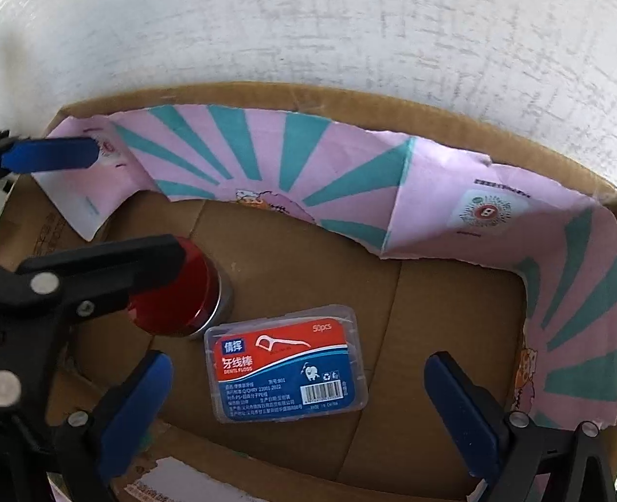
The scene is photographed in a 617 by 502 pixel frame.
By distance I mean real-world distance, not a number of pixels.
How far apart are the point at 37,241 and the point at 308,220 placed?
0.20 meters

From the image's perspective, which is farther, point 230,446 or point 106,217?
point 106,217

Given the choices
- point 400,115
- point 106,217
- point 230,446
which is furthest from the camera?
point 106,217

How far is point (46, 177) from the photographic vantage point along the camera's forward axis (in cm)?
14.5

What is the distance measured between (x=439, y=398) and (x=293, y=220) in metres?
0.14

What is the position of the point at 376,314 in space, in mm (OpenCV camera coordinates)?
(40, 36, 170)

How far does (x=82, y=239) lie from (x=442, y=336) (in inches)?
10.51

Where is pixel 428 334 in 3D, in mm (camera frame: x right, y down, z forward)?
(71, 48, 161)

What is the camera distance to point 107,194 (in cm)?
19.6

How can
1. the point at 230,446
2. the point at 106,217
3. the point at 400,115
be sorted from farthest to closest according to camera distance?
the point at 106,217 → the point at 230,446 → the point at 400,115

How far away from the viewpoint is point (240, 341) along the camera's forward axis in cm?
14.1

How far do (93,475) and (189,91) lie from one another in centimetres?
16.3

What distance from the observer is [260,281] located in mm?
184

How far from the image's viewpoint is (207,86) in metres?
0.13

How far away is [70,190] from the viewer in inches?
6.54

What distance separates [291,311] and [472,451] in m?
0.13

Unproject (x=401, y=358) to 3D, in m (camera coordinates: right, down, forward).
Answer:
(0.054, 0.061, 0.159)

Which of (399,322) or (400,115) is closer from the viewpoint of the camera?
(400,115)

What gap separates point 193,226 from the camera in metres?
0.20

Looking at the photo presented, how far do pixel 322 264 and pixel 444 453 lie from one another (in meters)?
0.14

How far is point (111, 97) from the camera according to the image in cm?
14.2

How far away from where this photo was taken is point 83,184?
0.18 m
